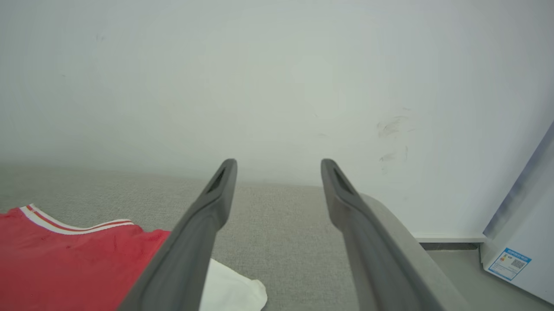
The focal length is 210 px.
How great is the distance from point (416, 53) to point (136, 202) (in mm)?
677

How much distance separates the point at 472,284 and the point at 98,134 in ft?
4.078

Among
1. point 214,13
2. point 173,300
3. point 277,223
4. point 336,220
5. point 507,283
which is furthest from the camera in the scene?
point 507,283

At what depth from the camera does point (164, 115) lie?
534 millimetres

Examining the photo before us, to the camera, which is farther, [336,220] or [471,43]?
[471,43]

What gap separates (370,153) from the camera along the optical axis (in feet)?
1.992

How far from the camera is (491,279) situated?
0.694 metres

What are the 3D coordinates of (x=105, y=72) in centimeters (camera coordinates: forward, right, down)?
(48.7, -40.5, -19.2)

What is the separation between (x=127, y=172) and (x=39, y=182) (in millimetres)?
135

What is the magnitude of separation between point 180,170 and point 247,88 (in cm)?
29.7

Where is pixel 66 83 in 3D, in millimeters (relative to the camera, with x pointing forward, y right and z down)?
(491, -510, -171)

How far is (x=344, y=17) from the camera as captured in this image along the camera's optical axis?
473 millimetres

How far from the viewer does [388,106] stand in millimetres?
556

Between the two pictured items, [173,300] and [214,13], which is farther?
[214,13]

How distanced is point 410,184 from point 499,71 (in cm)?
38.3

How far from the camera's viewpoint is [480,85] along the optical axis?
54.8 cm

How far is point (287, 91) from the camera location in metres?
0.528

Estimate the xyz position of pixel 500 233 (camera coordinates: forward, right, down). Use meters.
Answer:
(0.723, 0.813, 0.292)

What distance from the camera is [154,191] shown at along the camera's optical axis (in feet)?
1.199

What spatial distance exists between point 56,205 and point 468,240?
1.185 metres

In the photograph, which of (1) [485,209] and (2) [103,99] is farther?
(1) [485,209]

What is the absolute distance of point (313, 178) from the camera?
626 millimetres

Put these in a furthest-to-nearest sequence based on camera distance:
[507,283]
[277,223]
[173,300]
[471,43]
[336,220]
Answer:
1. [507,283]
2. [471,43]
3. [277,223]
4. [336,220]
5. [173,300]
